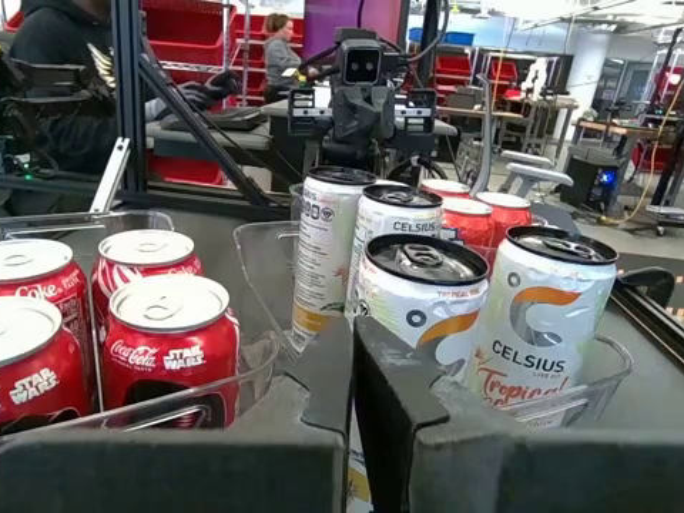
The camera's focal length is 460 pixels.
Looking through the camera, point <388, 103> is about 56.7 centimetres away.
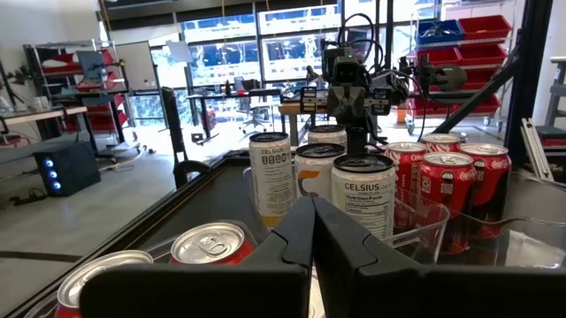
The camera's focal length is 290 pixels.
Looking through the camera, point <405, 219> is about 38.4 centimetres away.
